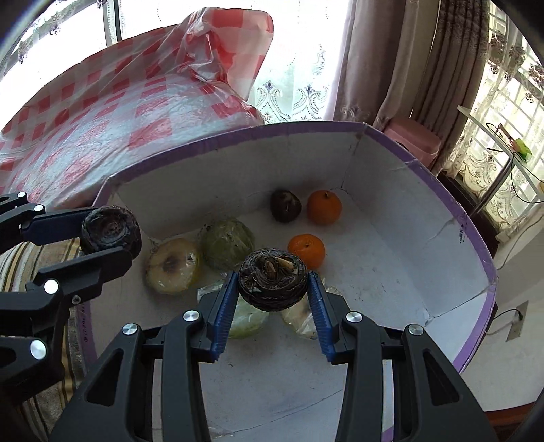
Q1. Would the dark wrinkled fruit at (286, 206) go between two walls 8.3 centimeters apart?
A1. Yes

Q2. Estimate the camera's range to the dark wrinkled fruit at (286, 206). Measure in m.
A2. About 0.253 meters

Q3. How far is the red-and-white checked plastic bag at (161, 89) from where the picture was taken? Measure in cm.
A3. About 31.0 centimeters

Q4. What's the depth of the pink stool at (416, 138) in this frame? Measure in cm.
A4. About 73.7 centimeters

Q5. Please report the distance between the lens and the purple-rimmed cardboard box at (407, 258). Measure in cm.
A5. About 22.6 centimeters

